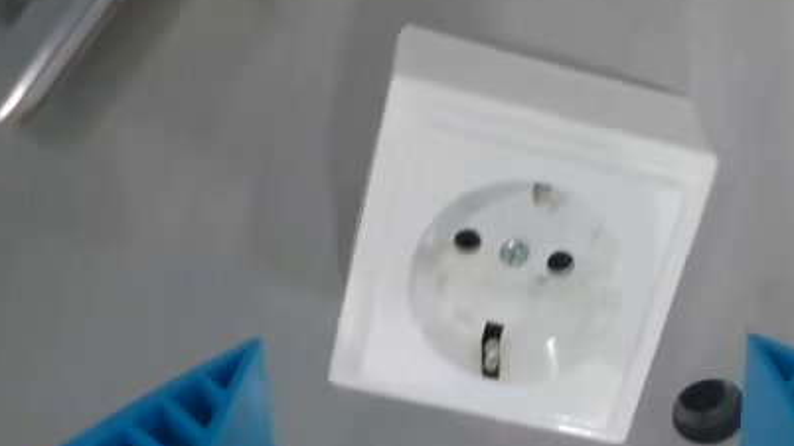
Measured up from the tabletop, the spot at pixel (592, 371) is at 5.1 cm.
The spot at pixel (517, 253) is 3.3 cm above the tabletop.
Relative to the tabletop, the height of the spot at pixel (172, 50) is 0.0 cm.
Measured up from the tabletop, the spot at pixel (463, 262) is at 3.4 cm.
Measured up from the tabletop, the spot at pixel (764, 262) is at 0.0 cm.
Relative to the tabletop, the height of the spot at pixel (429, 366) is 5.1 cm.
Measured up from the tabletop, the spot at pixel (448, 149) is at 4.9 cm.
